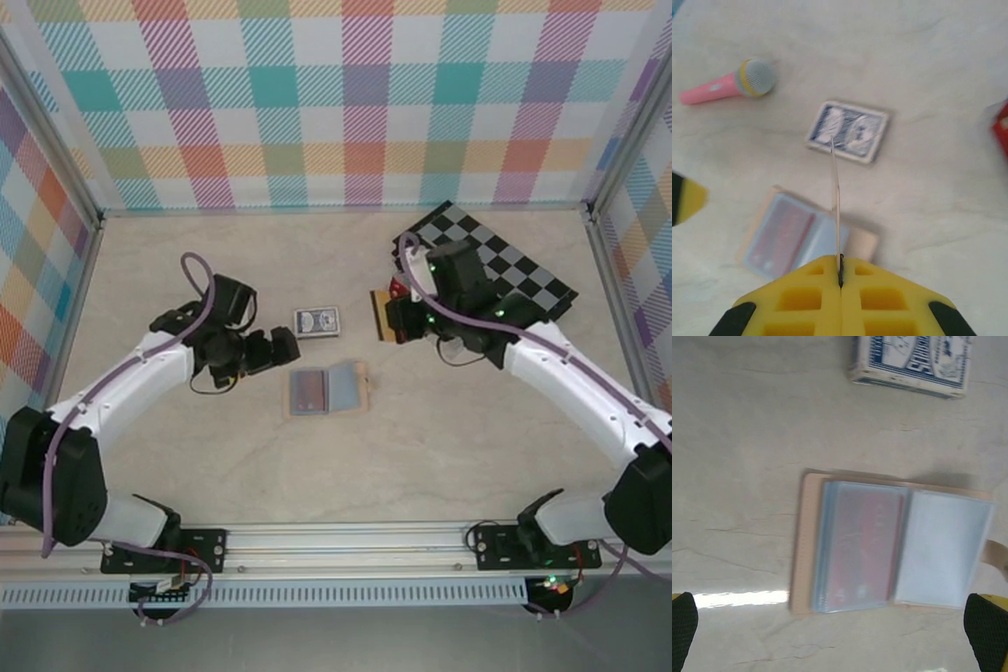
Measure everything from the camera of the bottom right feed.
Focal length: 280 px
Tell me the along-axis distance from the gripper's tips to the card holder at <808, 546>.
~9.4cm

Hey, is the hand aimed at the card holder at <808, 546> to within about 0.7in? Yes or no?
no

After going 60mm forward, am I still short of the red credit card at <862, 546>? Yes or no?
yes

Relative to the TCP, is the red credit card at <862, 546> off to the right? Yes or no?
yes

